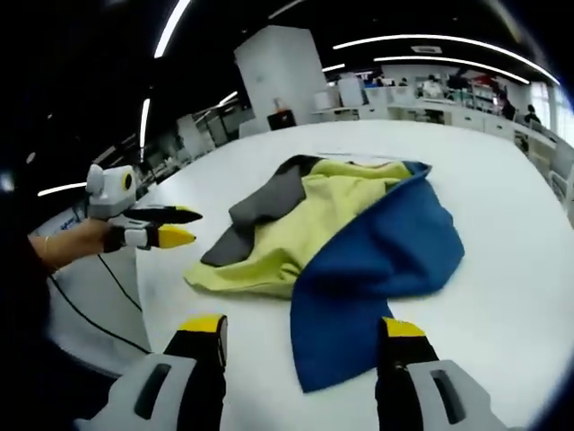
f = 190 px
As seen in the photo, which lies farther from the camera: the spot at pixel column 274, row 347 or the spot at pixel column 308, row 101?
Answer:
spot at pixel column 308, row 101
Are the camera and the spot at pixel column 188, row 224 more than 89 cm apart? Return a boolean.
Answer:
False
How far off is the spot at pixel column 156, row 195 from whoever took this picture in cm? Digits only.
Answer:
94.1
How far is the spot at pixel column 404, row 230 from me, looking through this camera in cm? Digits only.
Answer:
16.9
